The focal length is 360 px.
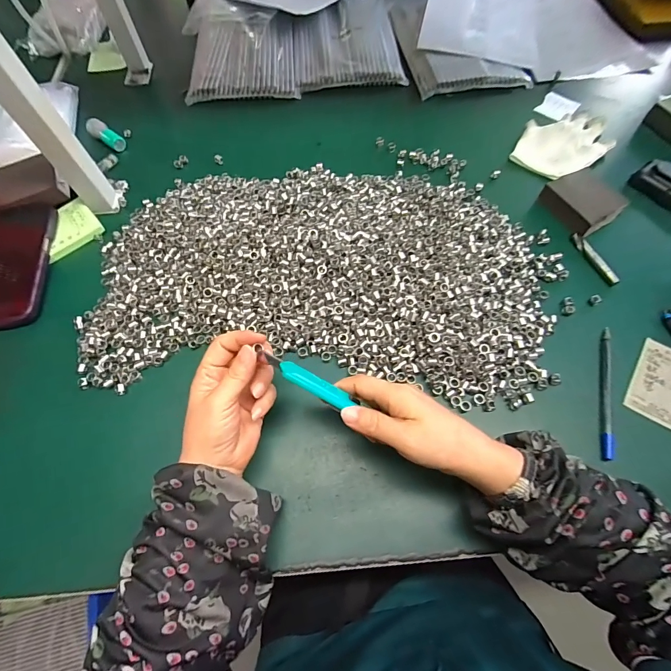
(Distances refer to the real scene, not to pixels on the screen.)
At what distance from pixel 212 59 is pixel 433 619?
846 millimetres

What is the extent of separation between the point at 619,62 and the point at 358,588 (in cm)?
97.9

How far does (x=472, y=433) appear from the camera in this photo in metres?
0.27

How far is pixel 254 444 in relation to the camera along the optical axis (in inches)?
12.23

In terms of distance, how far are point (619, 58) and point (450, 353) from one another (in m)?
0.75

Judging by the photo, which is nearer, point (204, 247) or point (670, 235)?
point (204, 247)

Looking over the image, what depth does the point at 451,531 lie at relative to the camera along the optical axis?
12.23 inches

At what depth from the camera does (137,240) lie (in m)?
0.45

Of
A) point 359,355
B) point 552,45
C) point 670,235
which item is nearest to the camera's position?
point 359,355

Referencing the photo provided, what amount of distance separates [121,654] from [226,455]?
13.8 cm

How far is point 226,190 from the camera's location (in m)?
0.48

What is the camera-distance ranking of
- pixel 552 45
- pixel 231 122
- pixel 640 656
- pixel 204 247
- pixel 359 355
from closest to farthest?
pixel 640 656 → pixel 359 355 → pixel 204 247 → pixel 231 122 → pixel 552 45

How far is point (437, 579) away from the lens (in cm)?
42.2

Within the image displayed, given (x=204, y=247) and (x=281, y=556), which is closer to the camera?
(x=281, y=556)

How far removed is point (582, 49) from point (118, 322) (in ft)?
3.31

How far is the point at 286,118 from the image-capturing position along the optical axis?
59.5 cm

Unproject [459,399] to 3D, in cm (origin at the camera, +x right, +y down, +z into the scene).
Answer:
(12.3, 6.3, 35.5)

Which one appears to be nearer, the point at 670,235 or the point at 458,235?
the point at 458,235

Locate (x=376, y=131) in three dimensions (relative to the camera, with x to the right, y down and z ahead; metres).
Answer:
(0.065, -0.328, 0.575)

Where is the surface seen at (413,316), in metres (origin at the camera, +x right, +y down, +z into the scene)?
(0.084, -0.021, 0.382)

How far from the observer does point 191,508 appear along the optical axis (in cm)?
26.3

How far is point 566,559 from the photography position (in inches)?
10.47

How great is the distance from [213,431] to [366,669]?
19.7 cm
